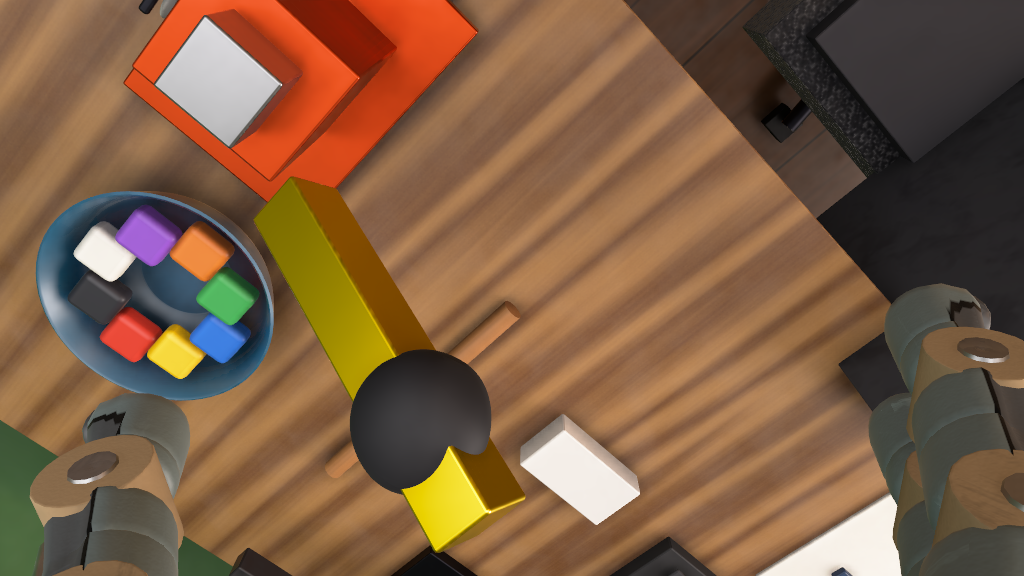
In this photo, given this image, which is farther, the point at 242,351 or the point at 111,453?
the point at 242,351

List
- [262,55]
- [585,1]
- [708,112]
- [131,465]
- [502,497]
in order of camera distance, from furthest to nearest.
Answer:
[708,112]
[585,1]
[262,55]
[502,497]
[131,465]

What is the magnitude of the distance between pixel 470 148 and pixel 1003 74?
576mm

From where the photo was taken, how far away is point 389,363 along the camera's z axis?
28.9 cm

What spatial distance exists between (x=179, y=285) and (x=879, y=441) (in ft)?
2.064

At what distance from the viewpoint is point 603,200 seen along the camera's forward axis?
59.5 cm

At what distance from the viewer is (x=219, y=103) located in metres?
0.377

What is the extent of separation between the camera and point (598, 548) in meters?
0.768

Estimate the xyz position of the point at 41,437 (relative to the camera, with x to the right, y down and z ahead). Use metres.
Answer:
(-0.478, 0.152, 0.719)

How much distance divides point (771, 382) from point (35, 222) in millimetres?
679

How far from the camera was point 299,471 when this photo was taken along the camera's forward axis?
731mm

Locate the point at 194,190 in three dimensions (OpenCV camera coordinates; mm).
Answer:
(-269, -83, 599)

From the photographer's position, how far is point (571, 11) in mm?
530

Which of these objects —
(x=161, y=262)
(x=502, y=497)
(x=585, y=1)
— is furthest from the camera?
(x=161, y=262)

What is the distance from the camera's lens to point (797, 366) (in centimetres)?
66.2

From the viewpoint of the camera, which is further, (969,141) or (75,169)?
(969,141)

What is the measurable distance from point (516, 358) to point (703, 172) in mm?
238

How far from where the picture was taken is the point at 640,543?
76.4cm

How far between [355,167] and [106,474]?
49.4 cm

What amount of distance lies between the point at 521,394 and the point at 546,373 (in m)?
0.034

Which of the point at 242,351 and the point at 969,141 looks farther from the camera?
the point at 969,141

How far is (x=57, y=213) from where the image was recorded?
2.005ft

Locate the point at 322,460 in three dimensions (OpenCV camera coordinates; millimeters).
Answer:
(-194, 177, 724)
